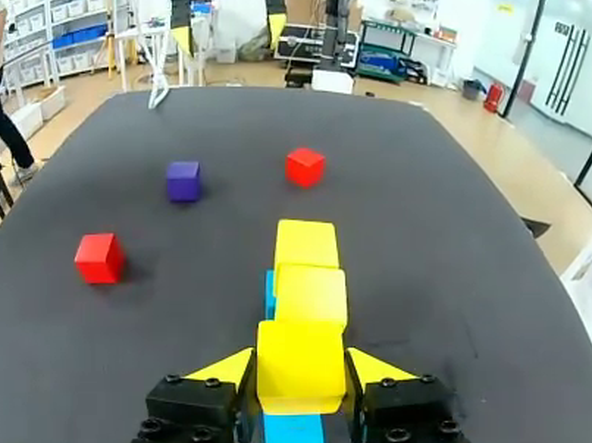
> Estimate the distance from the camera to pixel 225,308. Report lengths in cm. Leave out the unit.
21.9
> Taking 4 cm as the threshold, is pixel 447,440 beyond it from the camera?
yes
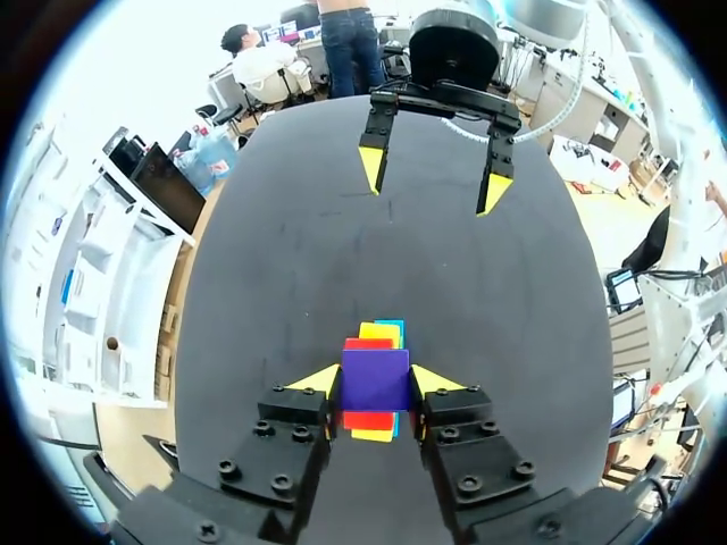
> Estimate the distance from the camera to pixel 490,150. Report lengths in cm. Leave out the unit.
16.5
> Taking 50 cm as the threshold, is pixel 533,295 beyond it from the camera?
no
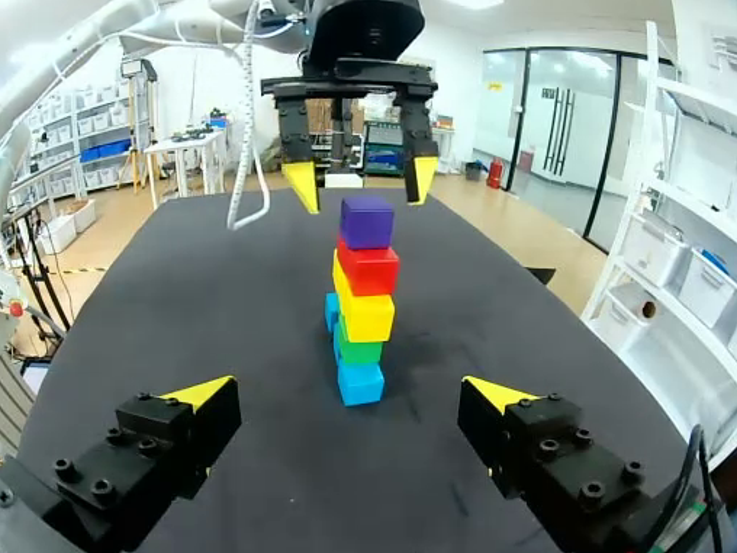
> Estimate the distance from the camera to pixel 256,437. Report lengths in cm. Leave out the unit.
19.8
> Taking 370 cm as the threshold, is pixel 218,190 beyond it from the camera?
no
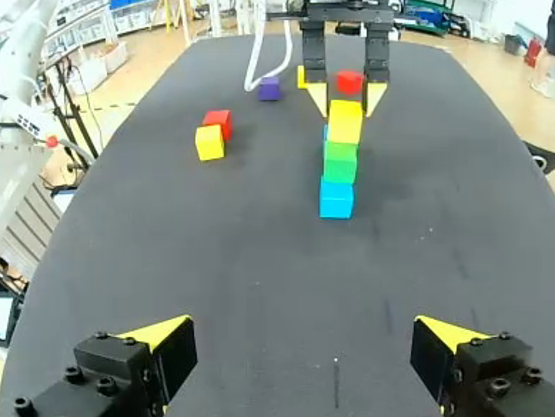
> Estimate the distance from the camera to pixel 326,396. Report lengths in cm. Leave out the unit.
18.9
> Taking 30 cm as the threshold, is pixel 226,332 beyond it from the camera?
no
